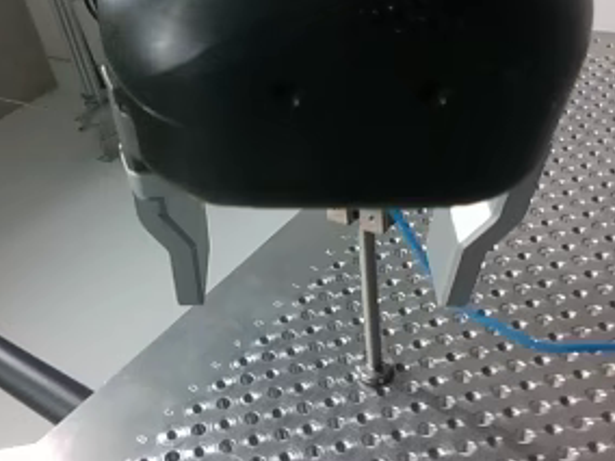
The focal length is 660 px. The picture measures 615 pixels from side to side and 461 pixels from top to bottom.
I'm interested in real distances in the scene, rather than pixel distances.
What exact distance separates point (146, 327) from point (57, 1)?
109.4 centimetres

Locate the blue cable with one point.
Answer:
(564, 347)

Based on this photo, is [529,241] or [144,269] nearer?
[529,241]

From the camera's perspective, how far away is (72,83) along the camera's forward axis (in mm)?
2650

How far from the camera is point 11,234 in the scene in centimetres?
186.7

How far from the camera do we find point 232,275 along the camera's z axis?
446 mm

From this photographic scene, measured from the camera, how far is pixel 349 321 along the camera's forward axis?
39.7 cm

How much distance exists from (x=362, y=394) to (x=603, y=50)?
48.5 cm

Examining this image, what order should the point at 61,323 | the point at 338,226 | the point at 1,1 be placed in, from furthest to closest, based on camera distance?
the point at 1,1, the point at 61,323, the point at 338,226

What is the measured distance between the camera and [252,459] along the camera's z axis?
32.5cm

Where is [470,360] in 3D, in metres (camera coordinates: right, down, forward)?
(0.089, 0.071, 0.363)

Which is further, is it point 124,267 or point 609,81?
point 124,267

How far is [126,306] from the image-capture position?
5.066 ft

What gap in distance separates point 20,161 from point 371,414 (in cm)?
218.5

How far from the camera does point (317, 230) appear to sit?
47.8 cm

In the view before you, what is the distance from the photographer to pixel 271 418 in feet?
1.13

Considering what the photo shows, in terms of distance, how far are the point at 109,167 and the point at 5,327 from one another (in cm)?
73.3

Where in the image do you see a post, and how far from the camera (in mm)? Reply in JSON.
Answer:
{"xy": [371, 297], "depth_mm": 325}

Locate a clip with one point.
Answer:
(358,219)

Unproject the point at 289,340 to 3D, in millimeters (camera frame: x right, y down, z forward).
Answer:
(-11, 66, 389)
